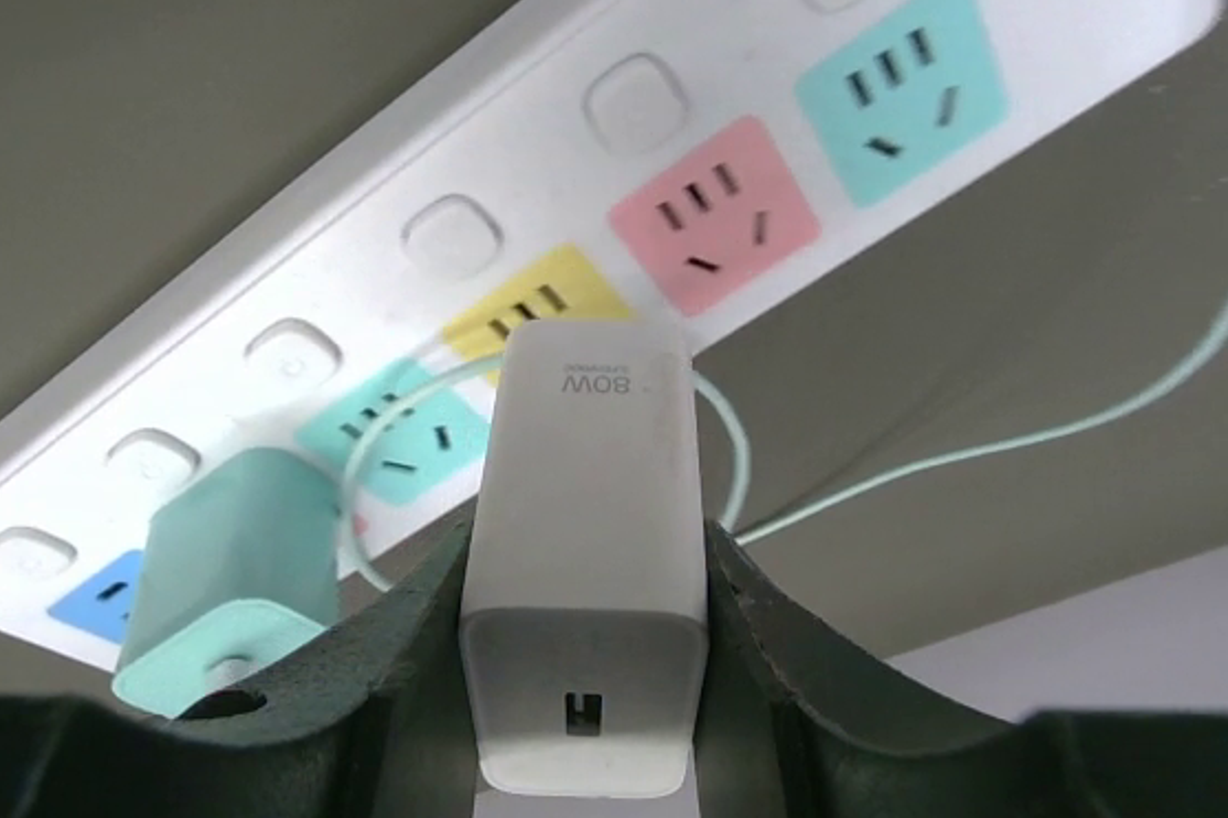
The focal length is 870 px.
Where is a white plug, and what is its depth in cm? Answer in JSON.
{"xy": [578, 437], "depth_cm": 13.0}
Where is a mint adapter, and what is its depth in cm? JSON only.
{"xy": [237, 558], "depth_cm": 16.8}
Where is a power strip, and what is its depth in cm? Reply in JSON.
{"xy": [545, 173], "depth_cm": 15.9}
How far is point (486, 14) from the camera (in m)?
0.166
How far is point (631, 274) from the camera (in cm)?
17.8
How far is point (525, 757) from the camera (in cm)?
12.7
